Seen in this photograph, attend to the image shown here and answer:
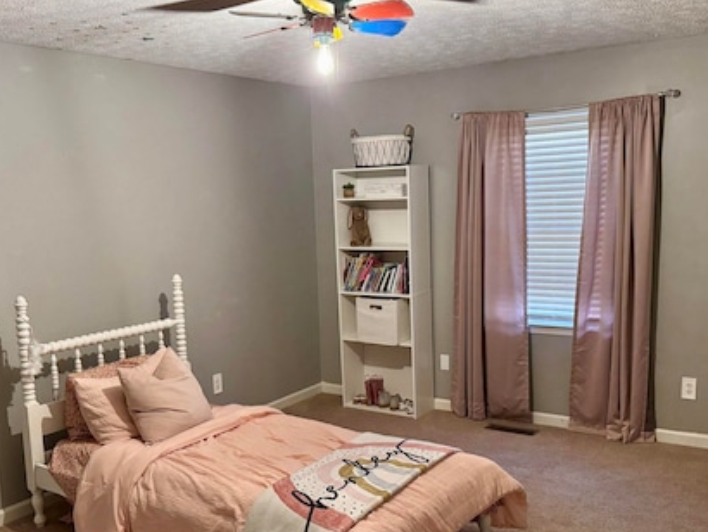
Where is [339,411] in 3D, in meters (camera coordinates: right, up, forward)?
(-0.11, -1.06, 5.39)

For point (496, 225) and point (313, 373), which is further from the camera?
point (313, 373)

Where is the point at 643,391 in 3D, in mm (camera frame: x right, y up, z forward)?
(1742, -759, 4568)

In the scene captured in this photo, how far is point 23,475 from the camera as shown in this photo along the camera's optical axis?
381 centimetres

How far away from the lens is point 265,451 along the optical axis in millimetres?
3337

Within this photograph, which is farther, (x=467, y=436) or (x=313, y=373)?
(x=313, y=373)

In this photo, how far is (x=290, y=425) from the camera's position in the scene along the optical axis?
12.1 feet

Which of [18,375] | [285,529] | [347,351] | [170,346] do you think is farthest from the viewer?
[347,351]

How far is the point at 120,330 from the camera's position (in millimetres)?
4097

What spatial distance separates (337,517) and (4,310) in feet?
6.97

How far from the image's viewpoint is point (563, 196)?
4830mm

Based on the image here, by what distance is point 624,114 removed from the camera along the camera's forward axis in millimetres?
4520

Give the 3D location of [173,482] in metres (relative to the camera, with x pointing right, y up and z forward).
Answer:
(-0.76, -0.91, 3.07)

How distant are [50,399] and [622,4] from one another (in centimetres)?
346

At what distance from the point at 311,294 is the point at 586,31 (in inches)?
108

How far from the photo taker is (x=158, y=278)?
4533 millimetres

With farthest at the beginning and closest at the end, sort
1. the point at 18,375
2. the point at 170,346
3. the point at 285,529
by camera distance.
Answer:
the point at 170,346, the point at 18,375, the point at 285,529

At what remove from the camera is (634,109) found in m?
4.50

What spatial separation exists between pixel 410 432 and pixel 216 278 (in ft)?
5.34

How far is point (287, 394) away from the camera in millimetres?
5579

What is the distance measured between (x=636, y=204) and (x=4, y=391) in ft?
12.0

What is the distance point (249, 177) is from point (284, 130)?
0.52 m

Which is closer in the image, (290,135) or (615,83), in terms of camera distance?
(615,83)
